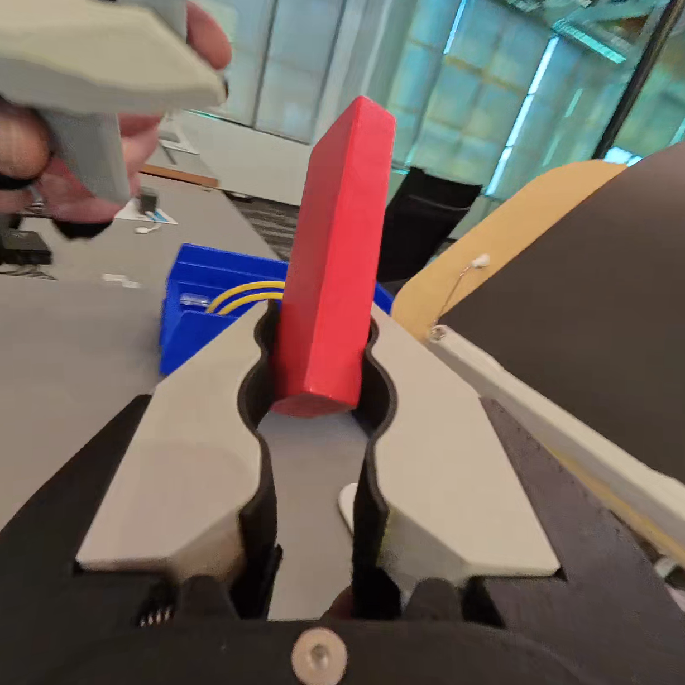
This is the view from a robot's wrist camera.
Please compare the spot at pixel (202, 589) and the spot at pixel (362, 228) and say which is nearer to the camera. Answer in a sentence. Between the spot at pixel (202, 589) and the spot at pixel (362, 228), the lens is nearest to the spot at pixel (202, 589).
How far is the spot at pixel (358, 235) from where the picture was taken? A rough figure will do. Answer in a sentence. Along the camera's viewing axis, the spot at pixel (358, 235) is 12 centimetres out.
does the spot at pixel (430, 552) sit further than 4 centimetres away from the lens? Yes.
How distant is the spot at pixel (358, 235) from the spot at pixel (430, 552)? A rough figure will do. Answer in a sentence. The real-world distance between the spot at pixel (430, 552) and the spot at pixel (358, 235) is approximately 8 centimetres.
